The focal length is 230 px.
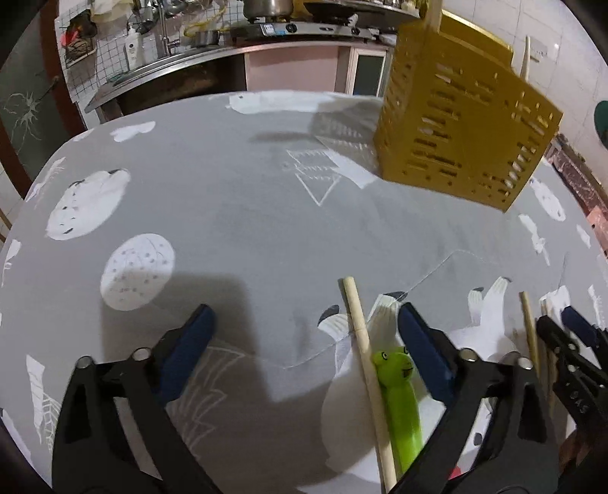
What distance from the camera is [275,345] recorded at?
0.351 feet

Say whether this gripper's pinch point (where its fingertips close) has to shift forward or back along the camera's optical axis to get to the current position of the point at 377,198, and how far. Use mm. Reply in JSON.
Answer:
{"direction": "forward", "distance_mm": 37}

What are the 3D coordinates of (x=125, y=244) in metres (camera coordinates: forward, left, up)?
(0.132, 0.126, -0.002)

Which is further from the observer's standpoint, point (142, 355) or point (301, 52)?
point (301, 52)

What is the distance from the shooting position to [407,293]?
126 mm

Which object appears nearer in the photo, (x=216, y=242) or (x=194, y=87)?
(x=216, y=242)

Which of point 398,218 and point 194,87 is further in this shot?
point 194,87

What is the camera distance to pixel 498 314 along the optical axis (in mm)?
115

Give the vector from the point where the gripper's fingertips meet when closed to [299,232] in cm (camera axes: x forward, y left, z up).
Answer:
(1.5, 0.2, 4.1)

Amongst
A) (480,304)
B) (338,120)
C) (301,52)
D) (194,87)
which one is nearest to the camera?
(480,304)

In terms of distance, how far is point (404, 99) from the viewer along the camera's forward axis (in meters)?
0.132

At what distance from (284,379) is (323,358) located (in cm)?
2.2

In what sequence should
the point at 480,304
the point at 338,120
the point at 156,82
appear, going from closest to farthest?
the point at 480,304
the point at 338,120
the point at 156,82

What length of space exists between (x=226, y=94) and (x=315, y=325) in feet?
1.018

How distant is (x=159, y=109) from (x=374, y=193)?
323 millimetres

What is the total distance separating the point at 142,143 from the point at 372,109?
27.8 centimetres

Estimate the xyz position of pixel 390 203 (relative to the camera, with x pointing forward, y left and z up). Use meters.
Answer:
(0.165, -0.065, 0.029)

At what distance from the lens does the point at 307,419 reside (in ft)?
0.284

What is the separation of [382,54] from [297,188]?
1434mm

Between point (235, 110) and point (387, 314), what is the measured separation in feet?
0.850

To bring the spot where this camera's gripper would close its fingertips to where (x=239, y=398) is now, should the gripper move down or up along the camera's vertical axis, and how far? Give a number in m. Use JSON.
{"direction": "down", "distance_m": 0.039}

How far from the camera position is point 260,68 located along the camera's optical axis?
772 mm

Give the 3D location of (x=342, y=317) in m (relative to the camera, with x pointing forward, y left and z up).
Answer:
(0.117, -0.020, -0.039)

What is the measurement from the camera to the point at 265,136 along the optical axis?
204 mm

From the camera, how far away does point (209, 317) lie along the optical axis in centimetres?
10.3

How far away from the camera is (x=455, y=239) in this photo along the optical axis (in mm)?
151

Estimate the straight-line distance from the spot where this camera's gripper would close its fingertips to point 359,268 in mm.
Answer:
38
